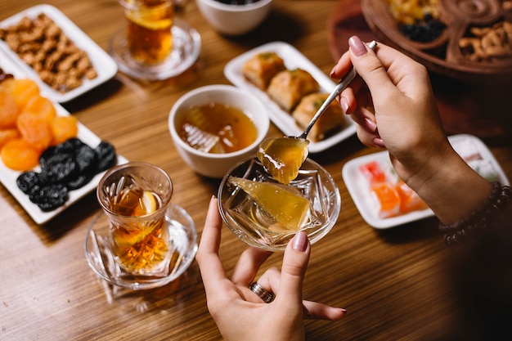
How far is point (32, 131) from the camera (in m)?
0.637
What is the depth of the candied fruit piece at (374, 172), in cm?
63.9
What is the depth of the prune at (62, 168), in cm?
61.6
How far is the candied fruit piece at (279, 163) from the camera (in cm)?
56.8
